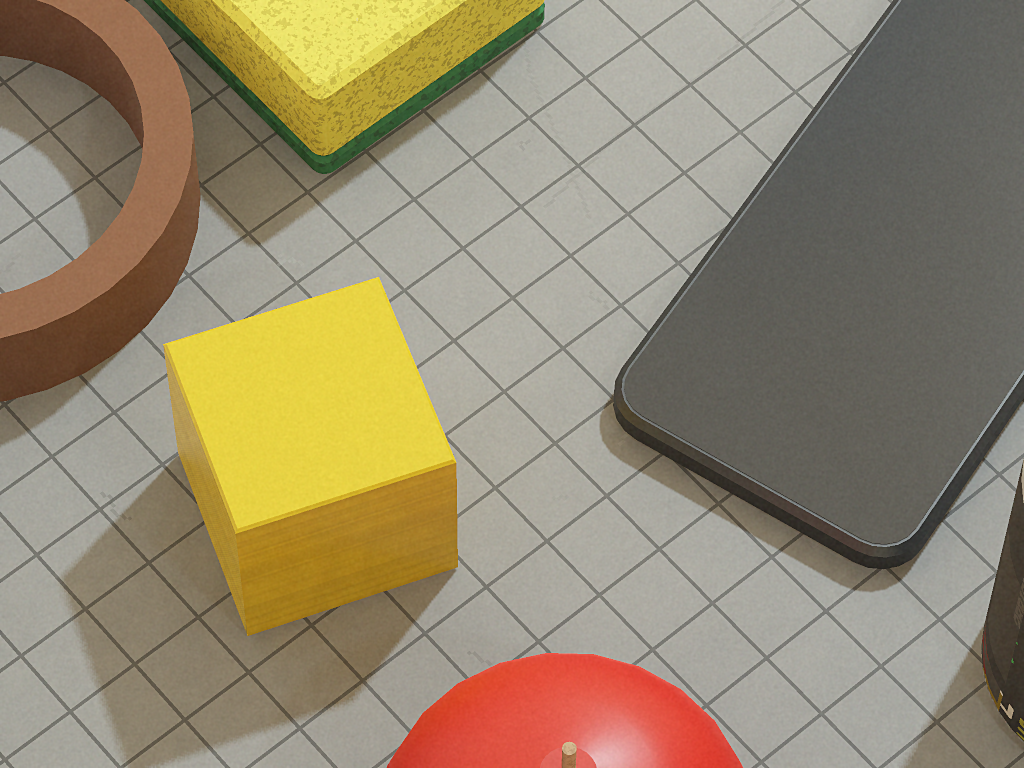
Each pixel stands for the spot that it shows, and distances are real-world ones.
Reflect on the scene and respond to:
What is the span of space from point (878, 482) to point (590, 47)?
0.405 feet

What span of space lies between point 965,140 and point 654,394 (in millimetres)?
90

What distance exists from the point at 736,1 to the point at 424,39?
76mm

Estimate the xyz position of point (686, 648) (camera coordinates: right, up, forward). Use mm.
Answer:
(34, -52, 783)

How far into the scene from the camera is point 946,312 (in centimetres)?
81.2

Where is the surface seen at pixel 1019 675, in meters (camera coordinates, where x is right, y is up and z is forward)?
(0.095, -0.055, 0.752)

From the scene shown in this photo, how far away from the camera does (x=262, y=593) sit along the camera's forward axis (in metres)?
0.770

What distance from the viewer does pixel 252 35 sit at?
0.820 m

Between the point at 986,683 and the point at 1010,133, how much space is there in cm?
12.5

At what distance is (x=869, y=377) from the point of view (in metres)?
0.804

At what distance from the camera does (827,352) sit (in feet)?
2.648

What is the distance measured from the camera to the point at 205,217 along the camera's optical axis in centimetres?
83.2

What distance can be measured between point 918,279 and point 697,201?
51 mm

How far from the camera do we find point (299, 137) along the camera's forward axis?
32.76 inches

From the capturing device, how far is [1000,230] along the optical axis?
82.2 cm

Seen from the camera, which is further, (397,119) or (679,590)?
(397,119)

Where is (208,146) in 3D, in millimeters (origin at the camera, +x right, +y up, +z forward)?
(-64, 50, 841)

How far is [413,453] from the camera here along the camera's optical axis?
0.754 m
